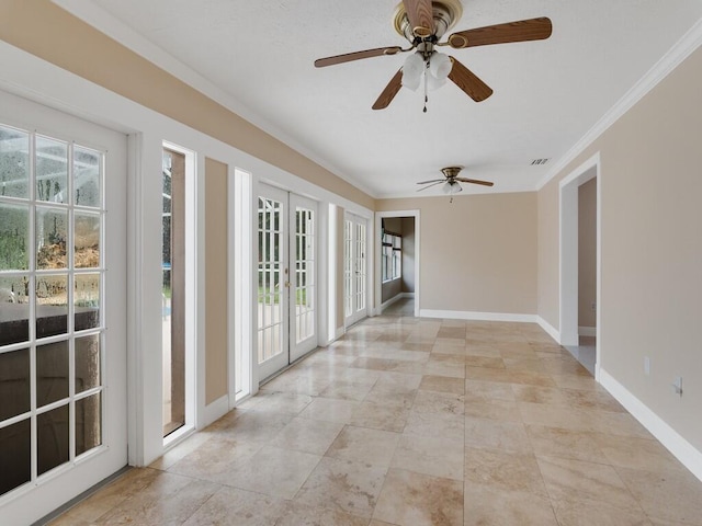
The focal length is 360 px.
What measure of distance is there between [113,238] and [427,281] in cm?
610

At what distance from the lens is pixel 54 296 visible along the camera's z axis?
1.82 m

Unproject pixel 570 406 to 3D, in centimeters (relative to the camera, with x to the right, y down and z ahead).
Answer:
(187, 122, 305)

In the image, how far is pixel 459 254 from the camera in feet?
23.6

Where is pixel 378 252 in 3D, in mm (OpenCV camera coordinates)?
(589, -219, 7539)

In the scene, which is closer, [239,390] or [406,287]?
[239,390]

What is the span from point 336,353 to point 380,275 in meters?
3.22

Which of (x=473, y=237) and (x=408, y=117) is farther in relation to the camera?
(x=473, y=237)

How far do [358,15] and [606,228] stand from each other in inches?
118

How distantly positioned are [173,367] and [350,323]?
3895 millimetres

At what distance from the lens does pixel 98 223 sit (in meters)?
2.00

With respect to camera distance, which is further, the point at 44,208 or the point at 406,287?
the point at 406,287

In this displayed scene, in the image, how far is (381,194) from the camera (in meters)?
7.42

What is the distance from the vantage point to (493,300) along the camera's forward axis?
698 centimetres

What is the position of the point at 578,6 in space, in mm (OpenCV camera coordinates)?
(1173, -1325, 1845)

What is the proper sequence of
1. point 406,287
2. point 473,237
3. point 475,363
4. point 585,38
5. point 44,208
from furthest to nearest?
1. point 406,287
2. point 473,237
3. point 475,363
4. point 585,38
5. point 44,208

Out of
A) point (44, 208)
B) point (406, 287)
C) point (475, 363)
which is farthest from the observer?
point (406, 287)

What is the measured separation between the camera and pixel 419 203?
736 cm

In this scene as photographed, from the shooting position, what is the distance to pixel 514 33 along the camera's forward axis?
158 cm

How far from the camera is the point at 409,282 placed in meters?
11.1

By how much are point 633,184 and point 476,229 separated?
13.6ft

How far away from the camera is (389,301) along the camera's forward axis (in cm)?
945

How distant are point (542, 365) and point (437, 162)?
290 centimetres
